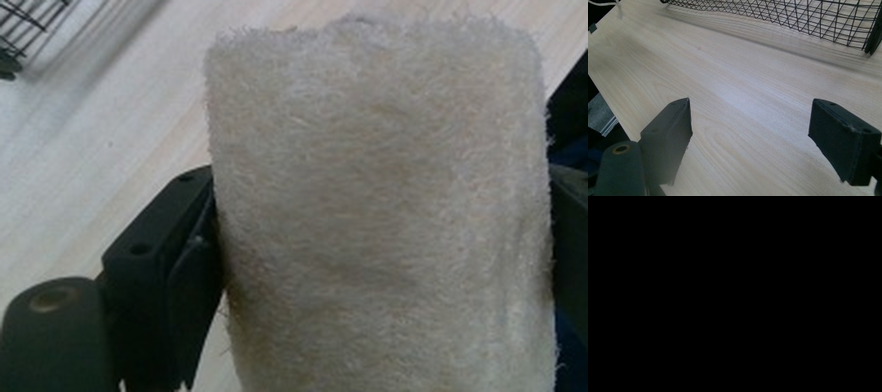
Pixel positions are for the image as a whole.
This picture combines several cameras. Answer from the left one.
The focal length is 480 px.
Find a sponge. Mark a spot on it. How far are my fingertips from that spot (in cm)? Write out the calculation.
Where the fingertips would meet: at (378, 197), depth ~ 11.4 cm
Sponge: at (378, 232), depth ~ 7.3 cm
Ahead = object depth - fingertip depth = 7.3 - 11.4 = -4.1 cm
Right of the fingertips ~ -0.3 cm
Down from the fingertips ~ 0.3 cm
Distance = sqrt(ahead**2 + right**2 + down**2) = sqrt((-4.1)**2 + (-0.3)**2 + 0.3**2) = 4.1 cm
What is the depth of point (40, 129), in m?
0.20
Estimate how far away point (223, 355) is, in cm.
23.3
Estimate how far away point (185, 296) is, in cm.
7.2
